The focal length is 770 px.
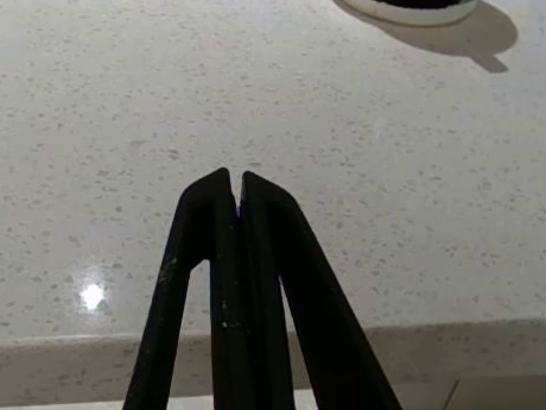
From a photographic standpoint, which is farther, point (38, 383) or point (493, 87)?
point (493, 87)

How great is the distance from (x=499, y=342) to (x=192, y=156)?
0.523ft

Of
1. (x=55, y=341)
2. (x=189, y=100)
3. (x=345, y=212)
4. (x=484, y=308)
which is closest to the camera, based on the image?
(x=55, y=341)

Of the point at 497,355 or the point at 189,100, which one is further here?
the point at 189,100

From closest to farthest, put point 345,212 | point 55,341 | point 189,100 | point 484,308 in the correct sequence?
point 55,341
point 484,308
point 345,212
point 189,100

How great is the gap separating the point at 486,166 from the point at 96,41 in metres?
0.226

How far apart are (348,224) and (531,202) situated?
9.3 cm

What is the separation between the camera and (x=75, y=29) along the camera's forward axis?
452mm

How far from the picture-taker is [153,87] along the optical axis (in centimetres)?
41.4

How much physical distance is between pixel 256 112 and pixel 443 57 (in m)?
0.135

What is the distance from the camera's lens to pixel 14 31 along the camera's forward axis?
44.1cm

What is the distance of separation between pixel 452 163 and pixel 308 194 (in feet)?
0.266

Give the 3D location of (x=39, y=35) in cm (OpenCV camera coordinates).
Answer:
(-13.8, -9.9, 44.2)

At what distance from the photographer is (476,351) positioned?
32.8 centimetres

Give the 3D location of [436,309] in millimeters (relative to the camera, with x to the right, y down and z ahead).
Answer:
(63, 42, 317)

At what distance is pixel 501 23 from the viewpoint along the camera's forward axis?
0.524 meters

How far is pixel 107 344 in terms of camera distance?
278 mm

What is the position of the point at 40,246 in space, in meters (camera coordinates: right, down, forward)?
(-0.098, 0.018, 0.310)

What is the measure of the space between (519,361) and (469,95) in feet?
0.551

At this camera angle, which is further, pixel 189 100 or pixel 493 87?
pixel 493 87

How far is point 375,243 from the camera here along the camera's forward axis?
1.124 feet

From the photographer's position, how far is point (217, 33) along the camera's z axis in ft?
1.532

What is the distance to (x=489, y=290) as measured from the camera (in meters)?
0.330
